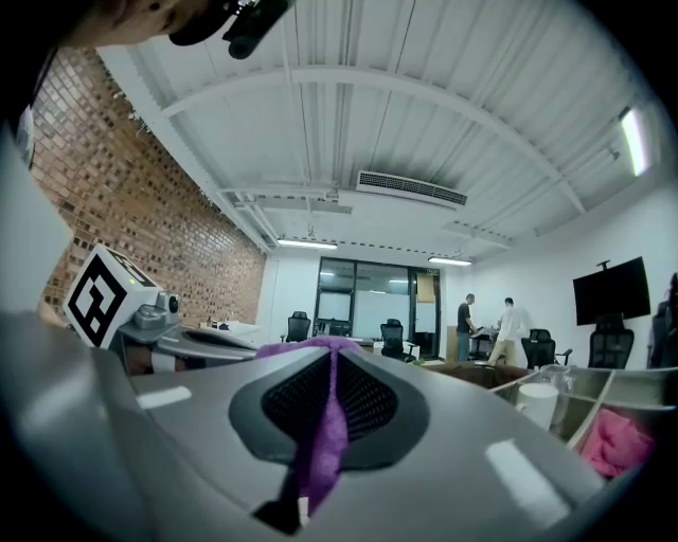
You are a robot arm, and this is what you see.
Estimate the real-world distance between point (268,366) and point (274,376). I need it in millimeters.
About 10 mm.
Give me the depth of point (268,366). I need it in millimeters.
About 70 mm.
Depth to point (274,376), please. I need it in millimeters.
About 63 mm.
